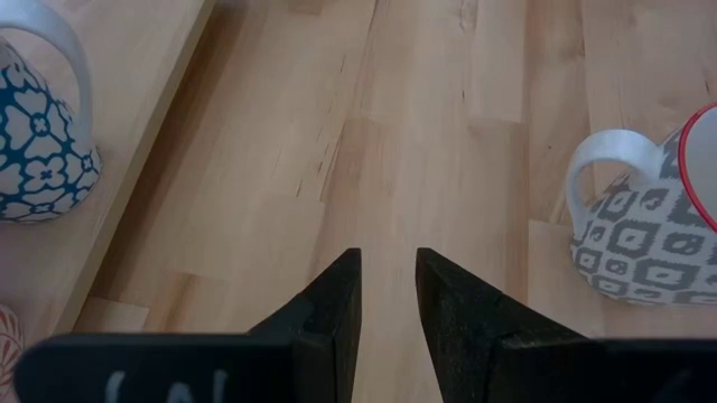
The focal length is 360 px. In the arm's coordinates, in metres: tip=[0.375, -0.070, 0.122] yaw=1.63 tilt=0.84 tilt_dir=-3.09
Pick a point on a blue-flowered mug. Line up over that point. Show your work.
Blue-flowered mug: pixel (39, 151)
Going straight down, the gripper lands at: (377, 331)
Gap right in the picture ≈ -0.159 m
Gap up in the picture ≈ 0.066 m
Picture right, in the arm's axes = (cos(yaw), sin(yaw)) = (cos(1.63), sin(1.63)) = (-0.059, 0.998)
Picture up, in the arm's axes = (-sin(yaw), cos(yaw)) = (-0.998, -0.059)
Move = gap right · picture right + gap up · picture up = -0.159 · (-0.059, 0.998) + 0.066 · (-0.998, -0.059) = (-0.056, -0.163) m
New position = tip + move = (0.375, -0.070) + (-0.056, -0.163) = (0.319, -0.233) m
Length of the move = √((-0.056)² + (-0.163)²) = 0.172 m
Lined up before the move (within 0.02 m)? 0.172 ≥ 0.02, so no
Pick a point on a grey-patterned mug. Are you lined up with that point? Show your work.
Grey-patterned mug: pixel (650, 228)
Going straight down, the gripper lands at: (377, 331)
Gap right in the picture ≈ 0.118 m
Gap up in the picture ≈ 0.031 m
Picture right, in the arm's axes = (cos(yaw), sin(yaw)) = (cos(1.63), sin(1.63)) = (-0.059, 0.998)
Picture up, in the arm's axes = (-sin(yaw), cos(yaw)) = (-0.998, -0.059)
Move = gap right · picture right + gap up · picture up = 0.118 · (-0.059, 0.998) + 0.031 · (-0.998, -0.059) = (-0.038, 0.116) m
New position = tip + move = (0.375, -0.070) + (-0.038, 0.116) = (0.337, 0.046) m
Length of the move = √((-0.038)² + 0.116²) = 0.122 m
Lined up (within 0.02 m)? 0.122 ≥ 0.02, so no
